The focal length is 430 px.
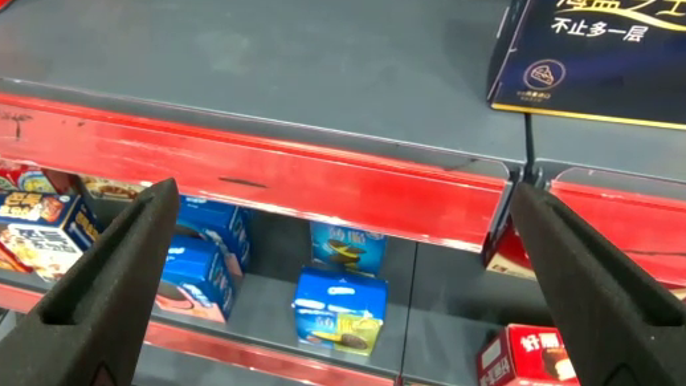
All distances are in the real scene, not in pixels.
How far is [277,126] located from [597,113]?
0.155m

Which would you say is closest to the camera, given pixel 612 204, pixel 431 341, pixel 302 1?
pixel 612 204

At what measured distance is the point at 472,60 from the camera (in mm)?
249

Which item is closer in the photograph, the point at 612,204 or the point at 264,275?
the point at 612,204

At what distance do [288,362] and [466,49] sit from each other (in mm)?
451

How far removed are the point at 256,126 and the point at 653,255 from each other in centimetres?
19.8

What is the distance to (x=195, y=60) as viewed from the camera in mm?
244

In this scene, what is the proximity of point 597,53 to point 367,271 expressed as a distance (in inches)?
17.23

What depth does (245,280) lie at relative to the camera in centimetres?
60.0

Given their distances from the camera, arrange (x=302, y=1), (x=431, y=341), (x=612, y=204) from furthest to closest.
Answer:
(x=431, y=341)
(x=302, y=1)
(x=612, y=204)

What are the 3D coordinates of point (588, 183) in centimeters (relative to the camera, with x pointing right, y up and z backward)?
(10.9, 0.4, -19.9)

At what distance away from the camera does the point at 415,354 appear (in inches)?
21.85

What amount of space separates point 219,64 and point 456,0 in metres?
0.157

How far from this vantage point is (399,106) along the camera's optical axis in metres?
0.225

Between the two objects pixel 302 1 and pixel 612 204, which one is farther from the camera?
pixel 302 1

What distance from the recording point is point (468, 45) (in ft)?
0.843

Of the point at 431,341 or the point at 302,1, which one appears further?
the point at 431,341

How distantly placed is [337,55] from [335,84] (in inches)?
0.98

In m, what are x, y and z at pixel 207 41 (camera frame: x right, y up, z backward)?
(-0.081, 0.089, -0.254)

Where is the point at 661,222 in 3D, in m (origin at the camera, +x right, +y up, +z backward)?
(0.140, -0.013, -0.198)

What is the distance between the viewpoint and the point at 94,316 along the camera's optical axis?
2.81 inches

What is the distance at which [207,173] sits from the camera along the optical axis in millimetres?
226

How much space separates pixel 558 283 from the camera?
0.327 ft
